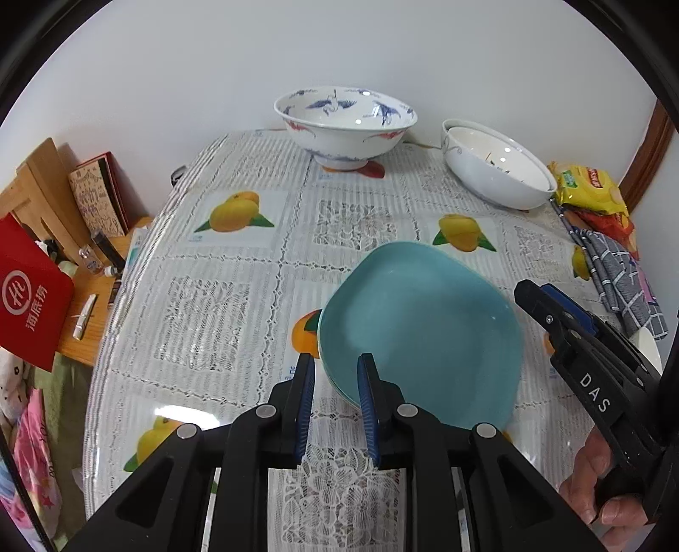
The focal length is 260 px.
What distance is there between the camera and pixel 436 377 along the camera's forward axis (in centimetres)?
17.0

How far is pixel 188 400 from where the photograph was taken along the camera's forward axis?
16.1cm

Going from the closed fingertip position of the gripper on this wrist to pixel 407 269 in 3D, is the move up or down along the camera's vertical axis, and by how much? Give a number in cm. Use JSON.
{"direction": "up", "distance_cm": 5.6}

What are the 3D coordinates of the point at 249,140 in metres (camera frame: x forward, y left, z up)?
(0.348, 0.137, 0.248)

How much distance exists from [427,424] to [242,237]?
0.751ft

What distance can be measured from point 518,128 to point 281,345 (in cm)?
53.4

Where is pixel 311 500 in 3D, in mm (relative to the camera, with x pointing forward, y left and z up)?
(133, 15, -135)

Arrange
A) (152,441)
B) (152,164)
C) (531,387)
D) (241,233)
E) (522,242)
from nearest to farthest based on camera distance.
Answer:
(152,441) < (531,387) < (241,233) < (522,242) < (152,164)

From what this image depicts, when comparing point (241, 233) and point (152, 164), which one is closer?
point (241, 233)

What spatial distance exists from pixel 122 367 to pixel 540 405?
0.373m

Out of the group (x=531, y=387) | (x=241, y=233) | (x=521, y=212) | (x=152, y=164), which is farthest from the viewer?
(x=152, y=164)

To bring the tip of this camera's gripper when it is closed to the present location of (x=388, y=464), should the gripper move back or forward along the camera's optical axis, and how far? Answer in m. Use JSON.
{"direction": "back", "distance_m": 0.065}

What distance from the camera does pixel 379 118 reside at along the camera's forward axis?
1.041 feet

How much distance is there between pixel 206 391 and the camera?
166 mm

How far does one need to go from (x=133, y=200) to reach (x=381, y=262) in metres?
0.626

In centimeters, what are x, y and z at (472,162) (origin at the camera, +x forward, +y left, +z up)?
(25.4, -16.6, 16.1)

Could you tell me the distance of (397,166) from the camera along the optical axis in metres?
0.328

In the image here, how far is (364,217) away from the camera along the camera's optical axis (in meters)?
0.263

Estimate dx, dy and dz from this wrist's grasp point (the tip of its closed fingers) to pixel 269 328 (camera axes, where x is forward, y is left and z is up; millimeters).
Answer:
(65, 50, 10)

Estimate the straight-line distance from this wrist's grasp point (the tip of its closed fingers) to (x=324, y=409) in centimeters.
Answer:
5.7

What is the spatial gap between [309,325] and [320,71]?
1.239 ft

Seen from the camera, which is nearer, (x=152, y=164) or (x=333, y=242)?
(x=333, y=242)

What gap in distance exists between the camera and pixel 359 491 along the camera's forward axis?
0.452 ft

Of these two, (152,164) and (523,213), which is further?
(152,164)

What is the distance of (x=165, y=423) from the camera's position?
0.486 ft

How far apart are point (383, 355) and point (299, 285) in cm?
9.0

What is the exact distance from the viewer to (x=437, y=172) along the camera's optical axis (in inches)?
13.07
